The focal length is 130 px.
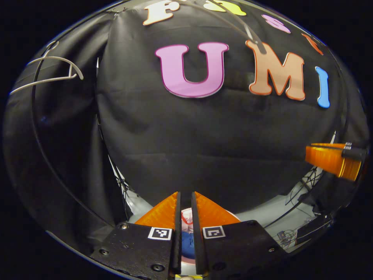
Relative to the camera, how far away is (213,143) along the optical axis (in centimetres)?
56.2

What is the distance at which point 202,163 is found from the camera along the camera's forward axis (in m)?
0.606

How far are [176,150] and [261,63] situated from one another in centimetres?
59.5

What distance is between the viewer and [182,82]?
48.3cm

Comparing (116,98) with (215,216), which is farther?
(116,98)

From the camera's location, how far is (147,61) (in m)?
0.445

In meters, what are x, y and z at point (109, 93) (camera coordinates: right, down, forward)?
(-0.393, -0.272, 0.506)

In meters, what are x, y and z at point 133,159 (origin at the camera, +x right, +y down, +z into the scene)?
(-0.294, 0.126, 0.637)

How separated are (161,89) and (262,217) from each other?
123.3 cm

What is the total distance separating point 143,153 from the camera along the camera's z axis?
23.97 inches

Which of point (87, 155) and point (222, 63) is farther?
point (87, 155)

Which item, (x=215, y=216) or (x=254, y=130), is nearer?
(x=215, y=216)

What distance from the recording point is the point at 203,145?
0.571 m

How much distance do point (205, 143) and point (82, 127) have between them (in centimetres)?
61.6

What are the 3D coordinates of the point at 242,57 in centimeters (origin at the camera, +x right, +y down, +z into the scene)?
(23.4, -38.7, 37.1)

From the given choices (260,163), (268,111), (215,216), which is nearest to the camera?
(215,216)

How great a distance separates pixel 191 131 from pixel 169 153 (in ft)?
0.531

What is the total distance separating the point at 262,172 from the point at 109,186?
3.007ft

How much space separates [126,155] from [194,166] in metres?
0.374

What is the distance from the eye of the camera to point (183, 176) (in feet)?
2.129

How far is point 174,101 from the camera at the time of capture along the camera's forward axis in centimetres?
51.4

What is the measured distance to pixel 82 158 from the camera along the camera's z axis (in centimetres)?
45.9

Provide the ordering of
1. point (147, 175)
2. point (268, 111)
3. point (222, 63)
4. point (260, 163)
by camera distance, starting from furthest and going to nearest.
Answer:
point (147, 175), point (260, 163), point (268, 111), point (222, 63)
